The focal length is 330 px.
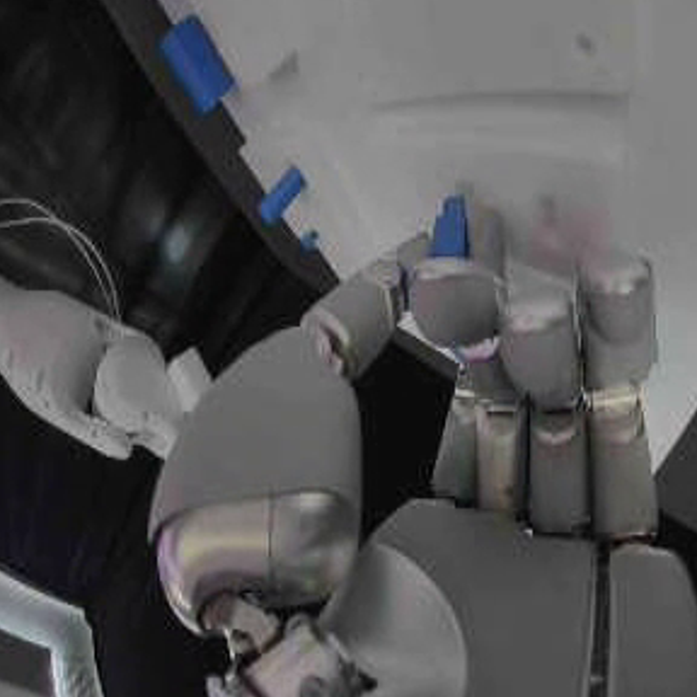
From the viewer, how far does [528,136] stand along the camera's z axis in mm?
84

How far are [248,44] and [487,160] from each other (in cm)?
13.3

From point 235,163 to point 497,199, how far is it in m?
0.408

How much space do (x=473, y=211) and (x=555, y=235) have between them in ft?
0.116

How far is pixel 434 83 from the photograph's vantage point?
3.73 inches

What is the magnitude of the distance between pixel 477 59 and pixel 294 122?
15.7 centimetres

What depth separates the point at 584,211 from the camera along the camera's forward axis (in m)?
0.082

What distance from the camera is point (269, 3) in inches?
5.05

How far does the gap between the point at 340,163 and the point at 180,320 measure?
50.15 inches

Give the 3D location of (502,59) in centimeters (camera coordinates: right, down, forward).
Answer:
(4.0, -6.4, 7.0)

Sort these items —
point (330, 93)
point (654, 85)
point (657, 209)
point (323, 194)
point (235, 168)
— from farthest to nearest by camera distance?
point (235, 168) → point (323, 194) → point (330, 93) → point (657, 209) → point (654, 85)

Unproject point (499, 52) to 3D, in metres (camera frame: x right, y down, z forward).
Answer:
(0.038, -0.065, 0.069)

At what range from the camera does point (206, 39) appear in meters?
0.197

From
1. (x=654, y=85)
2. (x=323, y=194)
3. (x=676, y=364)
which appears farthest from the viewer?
(x=323, y=194)

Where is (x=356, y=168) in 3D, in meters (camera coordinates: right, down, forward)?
(0.003, -0.085, 0.186)

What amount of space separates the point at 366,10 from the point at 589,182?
8.9 centimetres

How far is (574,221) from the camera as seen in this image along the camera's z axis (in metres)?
0.088

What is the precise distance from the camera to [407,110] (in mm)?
122

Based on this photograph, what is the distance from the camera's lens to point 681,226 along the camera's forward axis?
6.3 centimetres

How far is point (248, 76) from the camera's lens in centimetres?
15.5

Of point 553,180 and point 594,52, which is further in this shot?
point 553,180

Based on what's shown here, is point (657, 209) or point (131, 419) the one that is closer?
point (657, 209)

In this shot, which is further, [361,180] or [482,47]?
[361,180]
